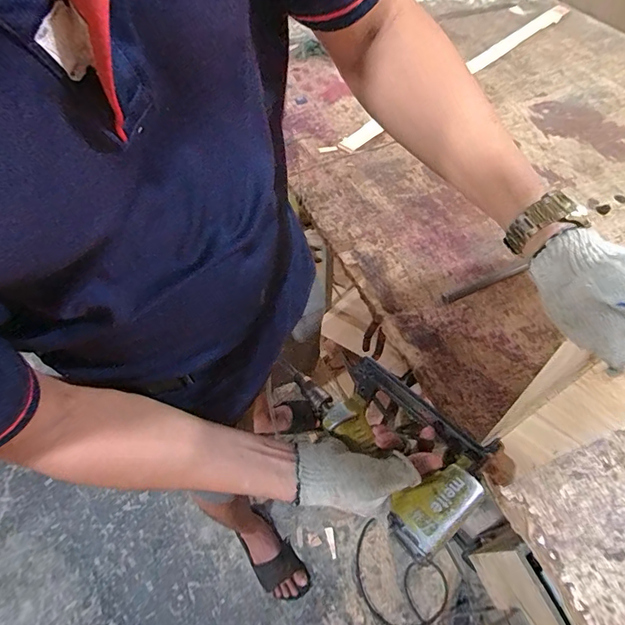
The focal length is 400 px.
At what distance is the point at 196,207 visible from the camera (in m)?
0.312

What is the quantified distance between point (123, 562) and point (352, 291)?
989 millimetres

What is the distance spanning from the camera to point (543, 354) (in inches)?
22.63

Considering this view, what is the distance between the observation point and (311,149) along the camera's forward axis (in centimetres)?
81.8

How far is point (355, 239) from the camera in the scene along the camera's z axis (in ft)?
2.291

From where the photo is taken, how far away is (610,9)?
56.74 inches

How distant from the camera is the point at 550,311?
0.274 meters

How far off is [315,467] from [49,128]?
1.119 feet

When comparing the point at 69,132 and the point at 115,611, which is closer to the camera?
the point at 69,132

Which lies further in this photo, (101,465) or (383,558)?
(383,558)

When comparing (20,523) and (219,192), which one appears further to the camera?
(20,523)

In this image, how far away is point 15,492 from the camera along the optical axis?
1150 mm

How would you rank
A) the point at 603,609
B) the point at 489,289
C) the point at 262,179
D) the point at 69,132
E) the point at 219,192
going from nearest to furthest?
the point at 69,132, the point at 219,192, the point at 262,179, the point at 603,609, the point at 489,289

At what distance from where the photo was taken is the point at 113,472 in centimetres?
35.3

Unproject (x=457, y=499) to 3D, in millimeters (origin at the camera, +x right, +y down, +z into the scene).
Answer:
(132, 171, 369)

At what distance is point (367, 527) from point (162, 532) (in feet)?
1.874

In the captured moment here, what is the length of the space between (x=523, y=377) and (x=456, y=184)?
0.341 metres

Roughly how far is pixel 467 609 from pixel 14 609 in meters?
1.142

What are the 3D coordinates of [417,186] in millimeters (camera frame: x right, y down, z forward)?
(199, -238, 767)

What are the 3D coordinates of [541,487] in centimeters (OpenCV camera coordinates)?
(27.2, 20.9, 48.1)

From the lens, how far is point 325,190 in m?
0.759

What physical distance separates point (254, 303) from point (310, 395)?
147mm

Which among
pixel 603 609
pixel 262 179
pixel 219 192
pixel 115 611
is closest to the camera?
pixel 219 192
